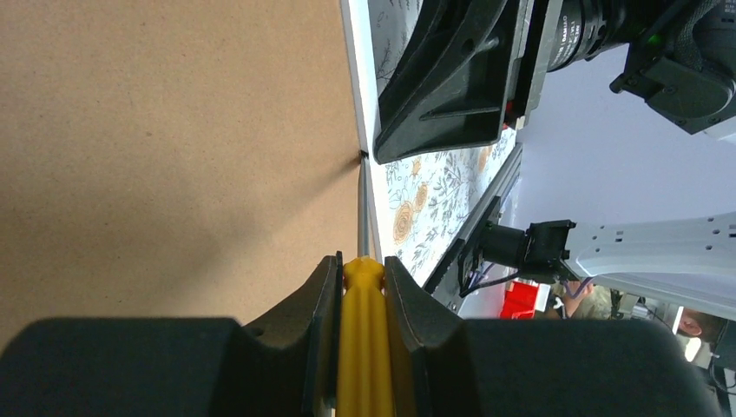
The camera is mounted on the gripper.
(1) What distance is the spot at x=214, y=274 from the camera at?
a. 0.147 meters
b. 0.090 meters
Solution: a. 0.147 meters
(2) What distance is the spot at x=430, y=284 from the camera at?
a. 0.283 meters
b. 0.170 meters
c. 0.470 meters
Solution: c. 0.470 meters
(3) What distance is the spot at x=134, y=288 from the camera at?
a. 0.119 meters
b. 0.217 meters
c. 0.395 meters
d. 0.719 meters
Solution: a. 0.119 meters
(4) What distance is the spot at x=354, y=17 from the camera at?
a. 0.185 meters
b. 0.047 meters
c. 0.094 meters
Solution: a. 0.185 meters
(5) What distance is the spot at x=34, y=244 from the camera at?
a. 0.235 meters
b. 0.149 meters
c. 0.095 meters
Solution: c. 0.095 meters
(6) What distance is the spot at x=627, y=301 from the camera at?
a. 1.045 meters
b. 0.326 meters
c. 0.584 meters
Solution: a. 1.045 meters
